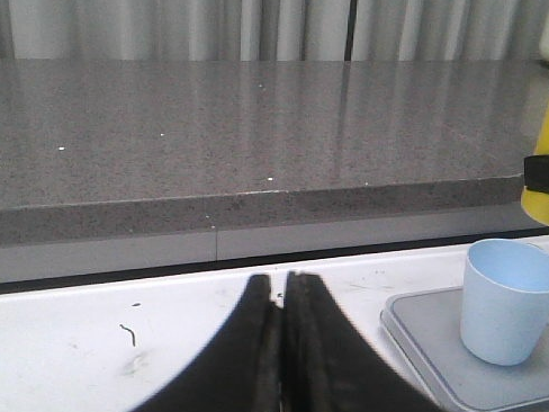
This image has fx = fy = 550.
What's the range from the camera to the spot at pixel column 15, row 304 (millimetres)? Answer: about 566 millimetres
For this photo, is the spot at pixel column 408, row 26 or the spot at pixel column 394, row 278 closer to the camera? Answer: the spot at pixel column 394, row 278
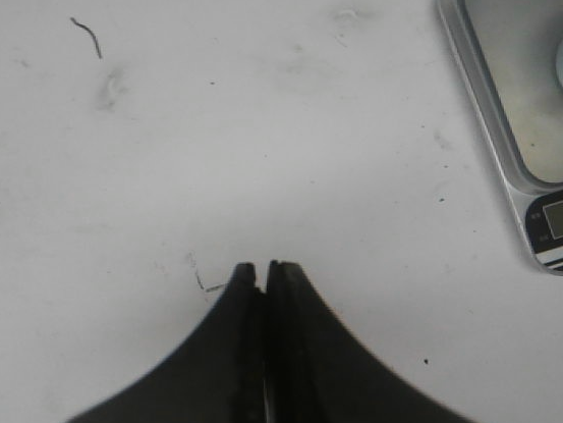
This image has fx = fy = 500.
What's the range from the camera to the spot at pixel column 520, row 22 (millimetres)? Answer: about 308 millimetres
